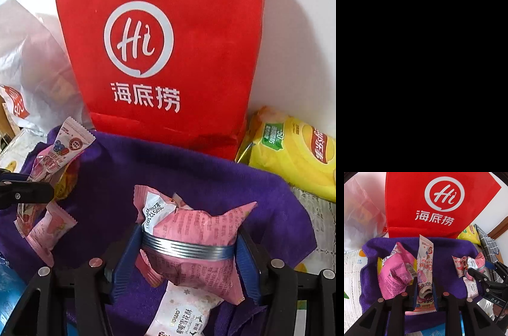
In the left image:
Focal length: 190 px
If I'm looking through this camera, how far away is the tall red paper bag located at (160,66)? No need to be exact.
around 16 cm
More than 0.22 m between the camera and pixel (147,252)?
no
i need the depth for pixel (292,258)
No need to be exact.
around 12 cm
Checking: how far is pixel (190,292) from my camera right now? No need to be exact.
around 13 cm
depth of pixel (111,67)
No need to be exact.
around 18 cm
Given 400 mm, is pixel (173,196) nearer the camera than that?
yes
